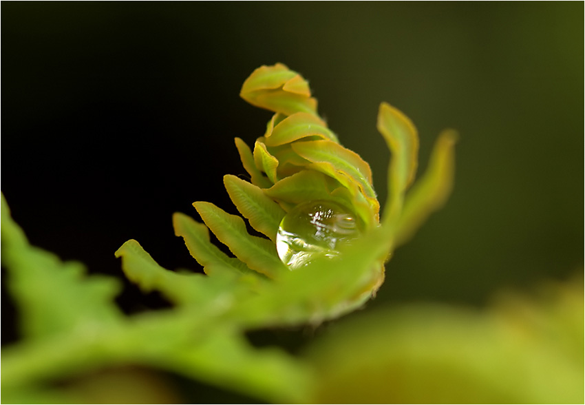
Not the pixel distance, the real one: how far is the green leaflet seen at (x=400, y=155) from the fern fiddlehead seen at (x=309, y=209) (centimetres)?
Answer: 1.2 centimetres
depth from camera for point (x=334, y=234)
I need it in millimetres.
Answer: 60 millimetres
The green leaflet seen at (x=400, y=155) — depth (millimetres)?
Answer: 47 millimetres
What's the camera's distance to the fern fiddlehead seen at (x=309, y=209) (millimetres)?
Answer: 58 millimetres
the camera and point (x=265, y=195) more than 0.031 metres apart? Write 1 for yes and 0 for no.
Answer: 1
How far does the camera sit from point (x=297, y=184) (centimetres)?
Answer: 5.6 centimetres
